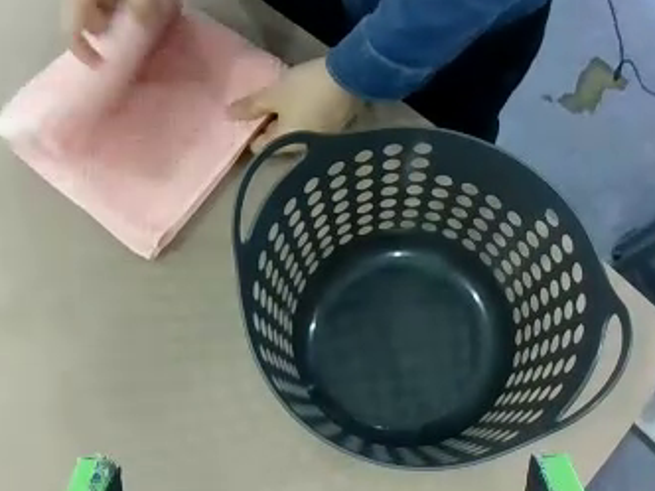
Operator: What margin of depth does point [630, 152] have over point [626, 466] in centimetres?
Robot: About 23 centimetres further away.
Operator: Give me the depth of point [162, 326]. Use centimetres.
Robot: I'd say 67 centimetres.
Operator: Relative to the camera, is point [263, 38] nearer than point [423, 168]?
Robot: Nope.
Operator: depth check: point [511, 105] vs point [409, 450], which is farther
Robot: The farther one is point [511, 105].
